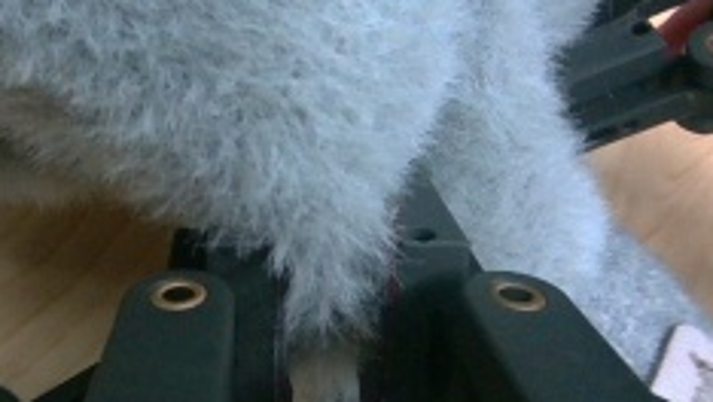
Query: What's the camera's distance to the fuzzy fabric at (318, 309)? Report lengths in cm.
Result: 8.9 cm
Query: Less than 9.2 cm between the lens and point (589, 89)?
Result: No
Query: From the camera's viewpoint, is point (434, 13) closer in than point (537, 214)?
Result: Yes
